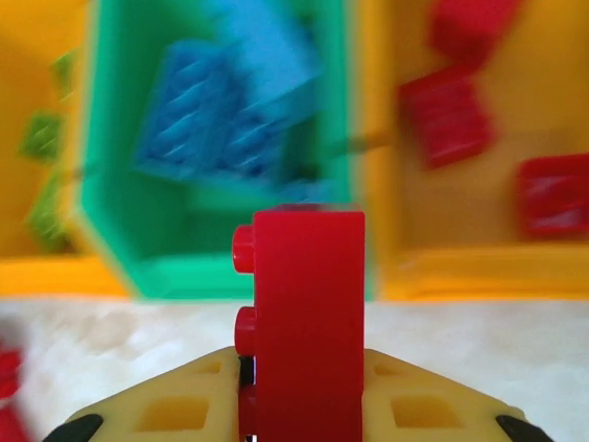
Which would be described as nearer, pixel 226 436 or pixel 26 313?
pixel 226 436

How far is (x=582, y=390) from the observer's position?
0.179 metres

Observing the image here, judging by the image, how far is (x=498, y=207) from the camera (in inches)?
7.76

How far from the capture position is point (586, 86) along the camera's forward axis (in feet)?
0.630

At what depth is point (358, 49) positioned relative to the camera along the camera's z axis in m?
0.147

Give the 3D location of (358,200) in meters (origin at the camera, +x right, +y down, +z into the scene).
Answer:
(0.022, -0.007, 0.140)

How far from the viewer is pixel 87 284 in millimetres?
218

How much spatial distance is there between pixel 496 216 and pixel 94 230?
0.186m

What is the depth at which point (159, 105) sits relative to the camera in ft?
0.646

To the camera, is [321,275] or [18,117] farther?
[18,117]

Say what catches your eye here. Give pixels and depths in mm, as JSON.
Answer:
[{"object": "lego", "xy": [309, 317], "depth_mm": 62}]

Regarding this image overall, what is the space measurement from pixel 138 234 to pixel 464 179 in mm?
163

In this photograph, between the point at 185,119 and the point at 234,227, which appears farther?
the point at 234,227

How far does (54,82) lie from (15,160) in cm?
6.4

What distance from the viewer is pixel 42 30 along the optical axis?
0.825 ft

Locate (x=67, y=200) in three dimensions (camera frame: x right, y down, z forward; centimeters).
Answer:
(-10.0, -0.9, 18.0)

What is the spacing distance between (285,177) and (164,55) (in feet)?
0.319

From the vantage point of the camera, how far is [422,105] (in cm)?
19.3
